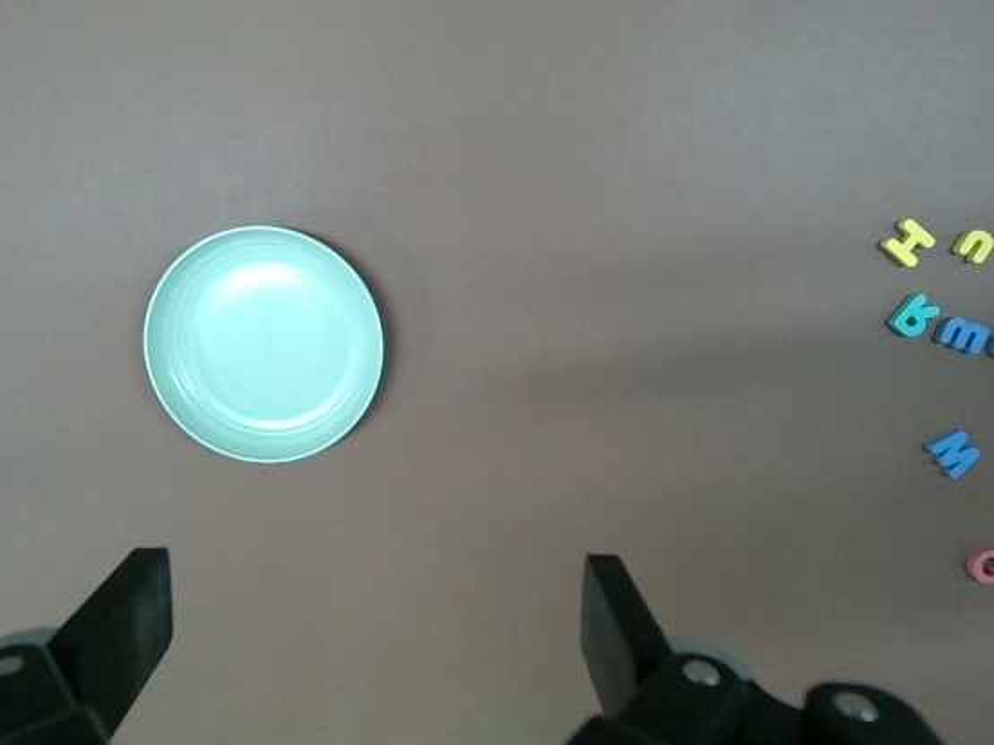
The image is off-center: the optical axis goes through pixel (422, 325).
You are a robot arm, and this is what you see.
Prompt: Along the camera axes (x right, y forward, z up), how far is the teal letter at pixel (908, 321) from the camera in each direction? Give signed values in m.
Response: [0.417, 0.594, 0.003]

